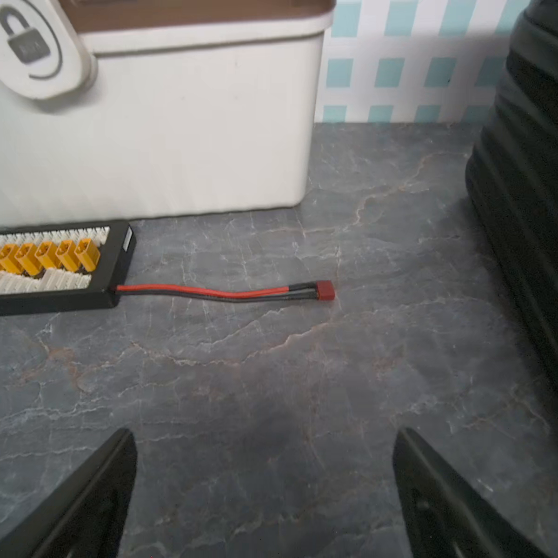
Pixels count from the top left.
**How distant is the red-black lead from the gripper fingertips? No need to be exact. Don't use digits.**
Five inches

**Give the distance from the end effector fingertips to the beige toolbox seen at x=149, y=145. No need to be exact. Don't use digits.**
Eight inches

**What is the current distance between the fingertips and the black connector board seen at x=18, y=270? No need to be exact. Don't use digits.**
Nine inches

